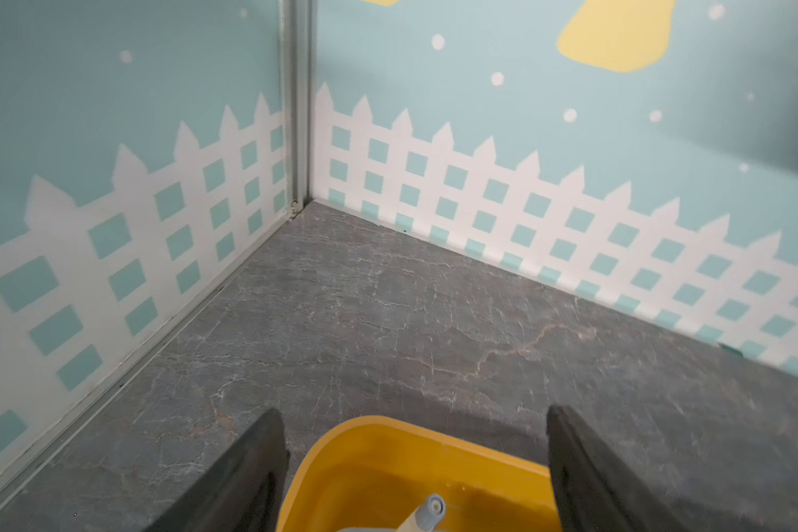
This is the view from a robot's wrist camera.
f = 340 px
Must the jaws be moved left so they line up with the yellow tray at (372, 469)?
Yes

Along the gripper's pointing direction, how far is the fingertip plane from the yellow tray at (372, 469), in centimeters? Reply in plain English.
The approach depth from the fingertips to the yellow tray at (372, 469) is about 9.3 cm.

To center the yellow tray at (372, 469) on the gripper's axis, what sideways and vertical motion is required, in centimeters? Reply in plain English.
The sideways and vertical offset from the gripper's axis to the yellow tray at (372, 469) is 3.0 cm left and 17.4 cm down.

